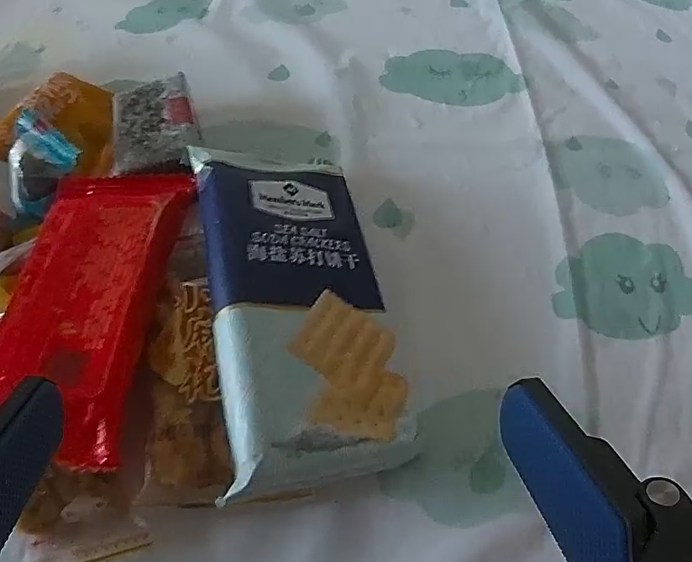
Prompt: If I'm looking through this camera, how far away is the spot at 531,86? A rough figure will do.
Response: around 23 cm

Prompt: What is the depth value of the spot at 487,7? A rough figure will do.
Response: around 27 cm

Prompt: Find the depth of the spot at 243,71. A rough figure will do.
Response: around 25 cm

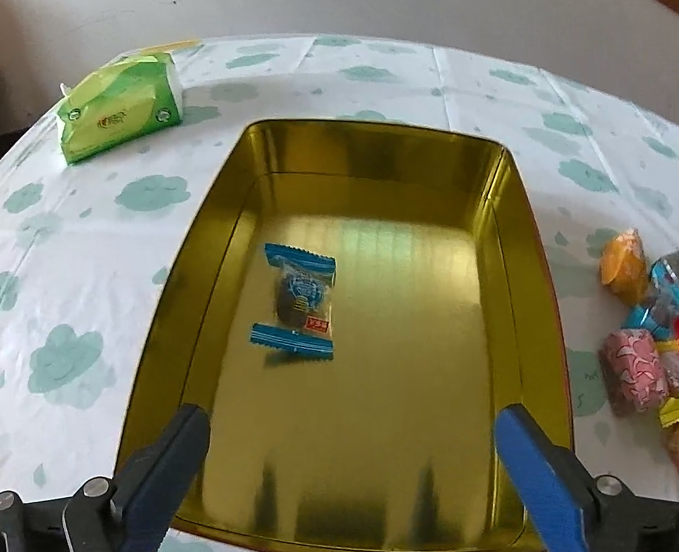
Prompt: If I'm looking through this camera, how far away is the spot at 650,140? A rough figure will do.
Response: around 36 cm

Prompt: What is the depth value of the spot at 632,355? A rough figure will do.
Response: around 16 cm

Prompt: Find the depth of the spot at 479,534. A rough figure will do.
Response: around 14 cm

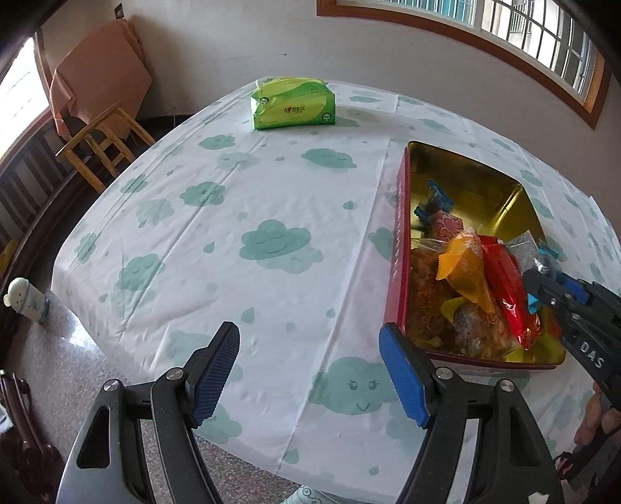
Prompt: If I'm looking through this camera, how far away is the spot at 330,254? A rough figure will do.
Response: around 22 cm

Prompt: What is the depth value of the spot at 282,190? A rough figure will do.
Response: around 26 cm

Prompt: Find the depth of the spot at 296,370. A rough figure will do.
Response: around 16 cm

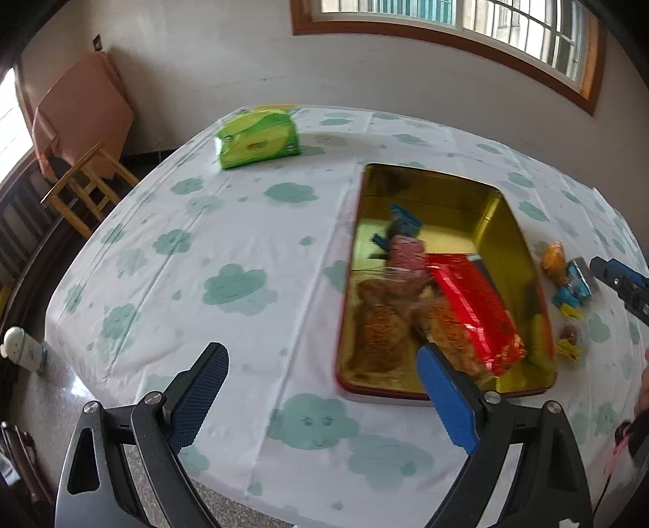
Prompt: If I'm looking through this camera, how far away is the spot at 383,107? A rough figure will do.
Response: around 103 cm

Prompt: What is the depth value of the spot at 330,475? A rough figure will do.
Response: around 13 cm

Prompt: Find the depth of the spot at 505,237. A rough figure will do.
Response: around 23 cm

